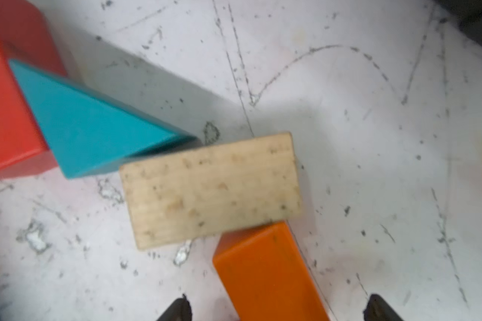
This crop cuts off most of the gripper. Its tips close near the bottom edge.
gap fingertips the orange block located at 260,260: 0.022 m
